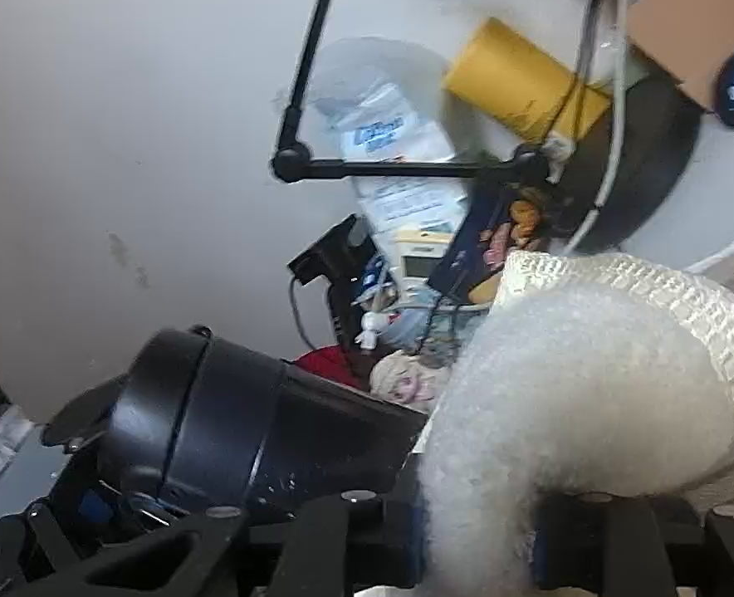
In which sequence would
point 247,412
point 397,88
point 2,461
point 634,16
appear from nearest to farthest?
point 247,412 → point 2,461 → point 634,16 → point 397,88

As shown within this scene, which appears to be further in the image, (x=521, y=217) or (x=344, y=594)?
(x=521, y=217)

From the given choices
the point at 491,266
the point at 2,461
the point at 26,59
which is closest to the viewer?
the point at 2,461

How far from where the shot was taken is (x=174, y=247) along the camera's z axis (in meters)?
0.934

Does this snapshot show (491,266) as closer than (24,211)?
Yes

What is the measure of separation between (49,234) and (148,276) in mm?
222

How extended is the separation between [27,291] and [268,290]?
616 mm

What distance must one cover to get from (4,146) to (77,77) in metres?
0.256

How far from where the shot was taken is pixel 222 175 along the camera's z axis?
0.802m

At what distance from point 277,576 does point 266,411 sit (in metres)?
0.110

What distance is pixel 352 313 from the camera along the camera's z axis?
0.671 m

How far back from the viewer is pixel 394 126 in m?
0.474

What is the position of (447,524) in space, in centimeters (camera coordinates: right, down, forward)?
(1.3, 3.9, 10.2)

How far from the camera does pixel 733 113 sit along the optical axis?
322 mm

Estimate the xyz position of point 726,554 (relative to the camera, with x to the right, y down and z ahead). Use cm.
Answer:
(4.7, 3.4, 6.7)

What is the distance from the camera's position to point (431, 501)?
10.6cm

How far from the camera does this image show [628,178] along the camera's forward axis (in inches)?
14.70

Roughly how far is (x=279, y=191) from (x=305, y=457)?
649 millimetres

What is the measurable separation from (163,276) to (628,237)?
31.19 inches

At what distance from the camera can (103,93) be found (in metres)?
0.762

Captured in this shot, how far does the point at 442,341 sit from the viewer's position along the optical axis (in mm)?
521

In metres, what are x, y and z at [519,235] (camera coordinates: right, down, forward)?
(0.129, -0.055, 0.517)

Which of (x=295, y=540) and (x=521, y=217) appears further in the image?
(x=521, y=217)
